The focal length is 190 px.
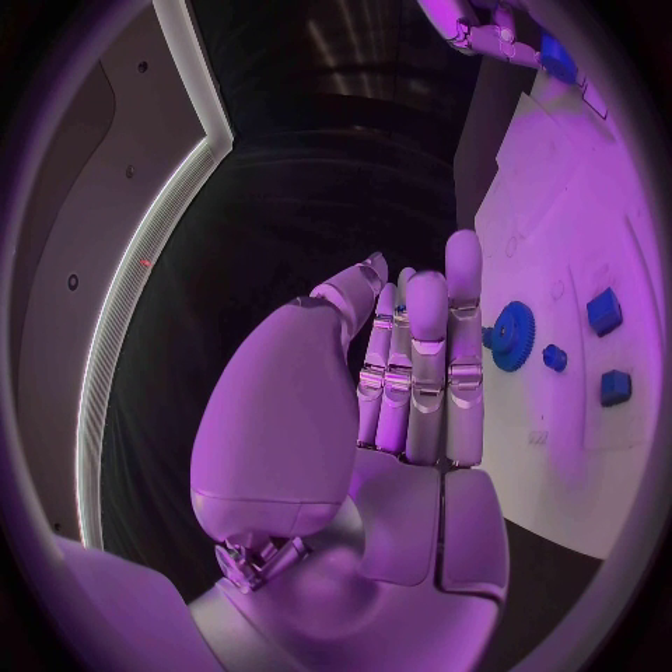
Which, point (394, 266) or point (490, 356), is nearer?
point (490, 356)

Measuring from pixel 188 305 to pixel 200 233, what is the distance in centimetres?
37.5

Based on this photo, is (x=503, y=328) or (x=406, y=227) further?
(x=406, y=227)

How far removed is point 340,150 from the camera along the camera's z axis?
89.1cm

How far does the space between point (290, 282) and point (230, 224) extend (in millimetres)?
500

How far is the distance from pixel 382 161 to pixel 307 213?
0.485 meters

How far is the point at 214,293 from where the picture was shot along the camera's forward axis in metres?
0.765

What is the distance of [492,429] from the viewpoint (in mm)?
157

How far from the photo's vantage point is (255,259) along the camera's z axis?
783 millimetres

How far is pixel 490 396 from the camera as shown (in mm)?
176

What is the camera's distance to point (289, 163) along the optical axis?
0.913m

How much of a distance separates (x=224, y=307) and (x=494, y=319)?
893mm

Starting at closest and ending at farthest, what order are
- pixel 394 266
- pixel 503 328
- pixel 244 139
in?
pixel 503 328 → pixel 394 266 → pixel 244 139

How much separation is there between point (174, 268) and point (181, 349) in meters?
0.434

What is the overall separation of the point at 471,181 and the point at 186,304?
1.154m

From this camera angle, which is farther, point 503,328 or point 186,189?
point 186,189

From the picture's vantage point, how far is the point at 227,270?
0.786 m

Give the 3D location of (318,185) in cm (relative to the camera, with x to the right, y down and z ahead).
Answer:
(-10.4, -61.2, 84.6)

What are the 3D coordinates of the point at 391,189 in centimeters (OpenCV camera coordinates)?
(25.3, -57.3, 80.3)

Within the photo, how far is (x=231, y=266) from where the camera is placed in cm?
78.8

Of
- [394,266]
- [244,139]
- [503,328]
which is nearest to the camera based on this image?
[503,328]

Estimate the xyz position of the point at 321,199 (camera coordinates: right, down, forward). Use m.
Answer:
(-0.085, -0.527, 0.824)

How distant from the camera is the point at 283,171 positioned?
90.1 cm
